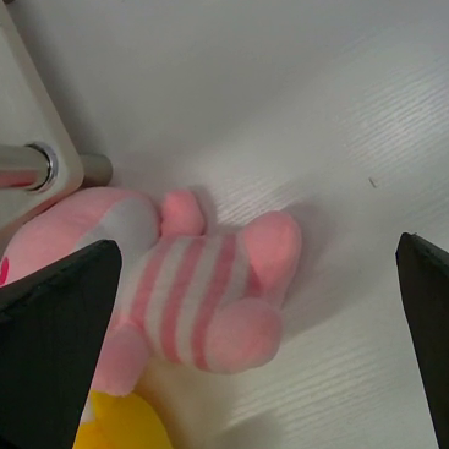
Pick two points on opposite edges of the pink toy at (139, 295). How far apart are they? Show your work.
Real size ≈ 10.7 cm
Edge pixels: (118, 394), (157, 216)
Size in the image = √((157 - 118)² + (394 - 216)²) = 182 px
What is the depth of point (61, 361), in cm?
10.8
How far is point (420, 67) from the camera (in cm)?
29.9
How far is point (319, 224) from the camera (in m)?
0.312
